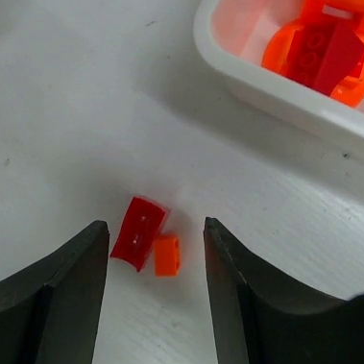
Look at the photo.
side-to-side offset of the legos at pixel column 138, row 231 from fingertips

Left 0.8 centimeters.

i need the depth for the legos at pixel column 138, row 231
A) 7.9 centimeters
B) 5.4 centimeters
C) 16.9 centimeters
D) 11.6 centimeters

C)

